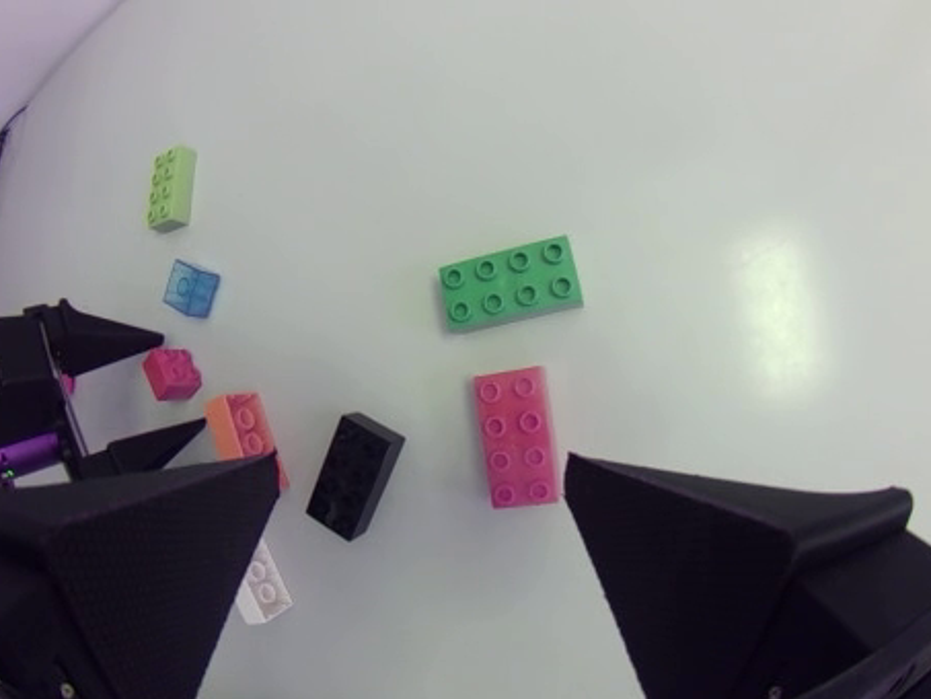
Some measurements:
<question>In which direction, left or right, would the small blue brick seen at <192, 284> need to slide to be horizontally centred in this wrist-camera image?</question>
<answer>right</answer>
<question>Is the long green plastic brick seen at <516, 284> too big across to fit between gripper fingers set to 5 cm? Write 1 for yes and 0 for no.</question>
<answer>0</answer>
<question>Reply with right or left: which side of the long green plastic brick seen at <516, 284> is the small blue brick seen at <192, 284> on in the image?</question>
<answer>left</answer>
